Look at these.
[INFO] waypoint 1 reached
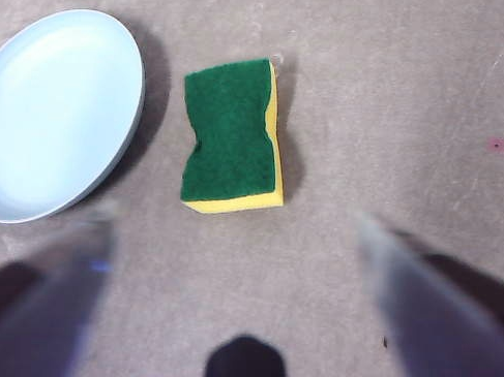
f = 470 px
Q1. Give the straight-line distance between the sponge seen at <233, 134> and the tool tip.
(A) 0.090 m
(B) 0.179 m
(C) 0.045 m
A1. B

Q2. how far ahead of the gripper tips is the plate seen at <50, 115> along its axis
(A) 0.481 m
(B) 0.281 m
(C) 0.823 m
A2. B

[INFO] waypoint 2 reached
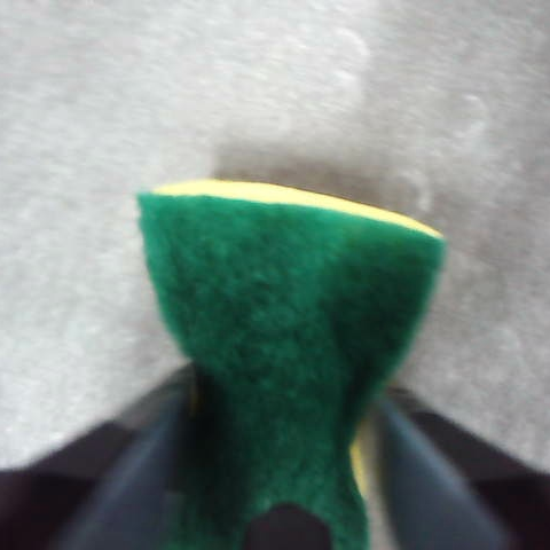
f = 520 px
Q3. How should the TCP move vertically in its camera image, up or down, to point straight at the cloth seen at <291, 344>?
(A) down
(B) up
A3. B

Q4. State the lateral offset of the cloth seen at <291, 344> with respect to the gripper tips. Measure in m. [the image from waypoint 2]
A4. 0.003 m to the right

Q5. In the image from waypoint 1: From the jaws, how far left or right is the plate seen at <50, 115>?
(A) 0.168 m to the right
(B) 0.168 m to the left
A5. B

